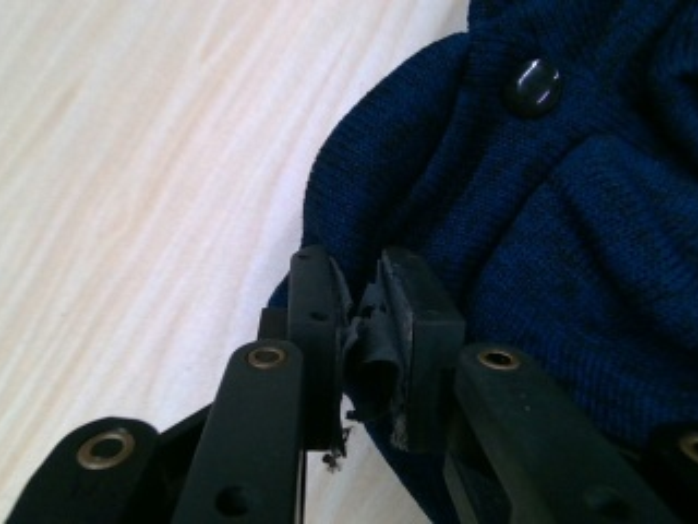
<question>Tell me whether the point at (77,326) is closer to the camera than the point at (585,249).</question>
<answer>No</answer>
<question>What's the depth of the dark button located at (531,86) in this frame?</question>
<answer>I'd estimate 0.120 meters.</answer>
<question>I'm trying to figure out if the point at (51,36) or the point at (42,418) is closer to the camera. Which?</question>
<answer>That's the point at (42,418).</answer>
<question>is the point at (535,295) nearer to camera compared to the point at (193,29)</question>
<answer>Yes</answer>
